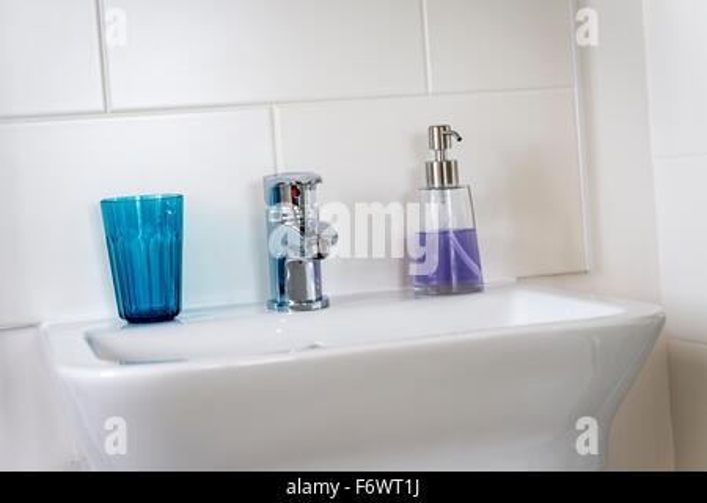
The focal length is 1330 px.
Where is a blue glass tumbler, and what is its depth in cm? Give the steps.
Position in the image: (145, 255)
Edges: (142, 195), (150, 321)
Apparent size = sqrt((150 - 142)**2 + (321 - 195)**2) = 126 px
True size ~ 12.5 cm
Distance from the camera = focal length * true size / apparent size = 1330 * 12.5 / 126 = 131.9 cm
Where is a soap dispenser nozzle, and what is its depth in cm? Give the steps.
Position in the image: (442, 164)
Edges: (442, 187), (443, 124)
Apparent size = sqrt((443 - 442)**2 + (187 - 124)**2) = 63 px
True size ~ 6.6 cm
Distance from the camera = focal length * true size / apparent size = 1330 * 6.6 / 63 = 139.3 cm
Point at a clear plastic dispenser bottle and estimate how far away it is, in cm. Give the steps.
Position in the image: (446, 227)
Edges: (442, 126), (450, 293)
Apparent size = sqrt((450 - 442)**2 + (293 - 126)**2) = 167 px
True size ~ 17.6 cm
Distance from the camera = focal length * true size / apparent size = 1330 * 17.6 / 167 = 140.2 cm
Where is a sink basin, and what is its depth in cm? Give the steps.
Position in the image: (358, 384)
Edges: (66, 398), (637, 370)
Apparent size = sqrt((637 - 66)**2 + (398 - 370)**2) = 572 px
True size ~ 47.9 cm
Distance from the camera = focal length * true size / apparent size = 1330 * 47.9 / 572 = 111.4 cm
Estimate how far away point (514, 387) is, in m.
1.121
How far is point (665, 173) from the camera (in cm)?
149.2
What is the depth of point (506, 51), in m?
1.474
